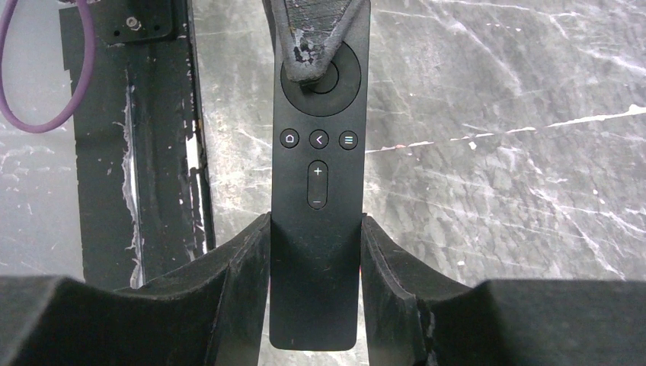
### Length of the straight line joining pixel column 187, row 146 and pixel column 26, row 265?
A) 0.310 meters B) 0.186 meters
B

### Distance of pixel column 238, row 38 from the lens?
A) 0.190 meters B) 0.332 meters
B

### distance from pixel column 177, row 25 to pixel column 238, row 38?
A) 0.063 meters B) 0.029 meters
A

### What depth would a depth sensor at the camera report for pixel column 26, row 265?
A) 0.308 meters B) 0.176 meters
A

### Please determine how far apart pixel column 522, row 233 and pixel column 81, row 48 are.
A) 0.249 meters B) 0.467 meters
B

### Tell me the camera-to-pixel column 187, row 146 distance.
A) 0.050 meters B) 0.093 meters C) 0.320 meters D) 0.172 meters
C

